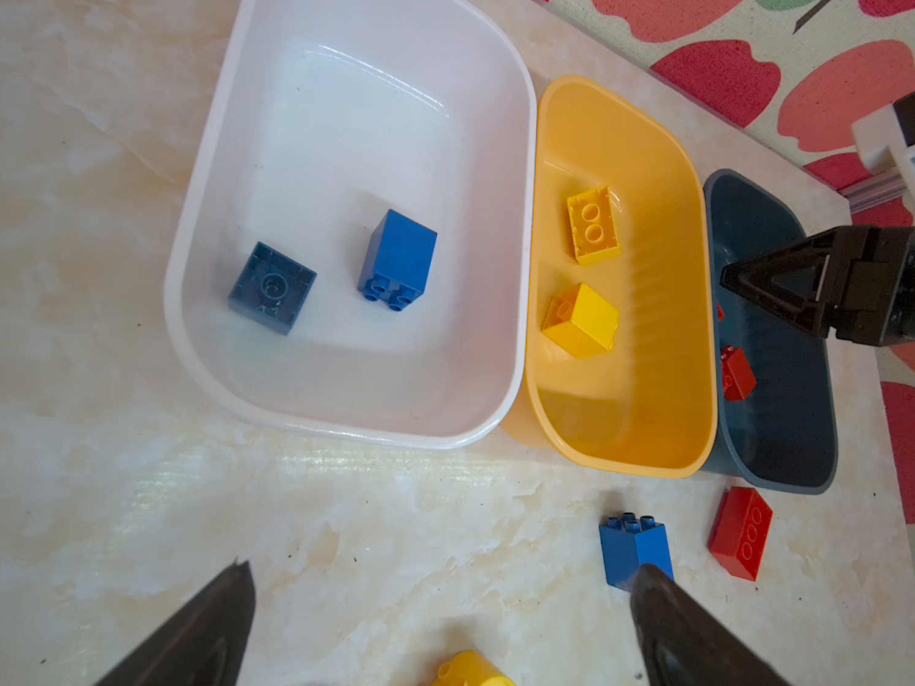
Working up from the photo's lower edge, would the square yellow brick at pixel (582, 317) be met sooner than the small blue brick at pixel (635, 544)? no
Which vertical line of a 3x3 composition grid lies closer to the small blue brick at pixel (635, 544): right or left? right
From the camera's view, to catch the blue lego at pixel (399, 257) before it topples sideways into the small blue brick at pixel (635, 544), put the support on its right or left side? right
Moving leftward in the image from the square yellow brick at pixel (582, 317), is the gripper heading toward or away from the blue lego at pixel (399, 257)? toward
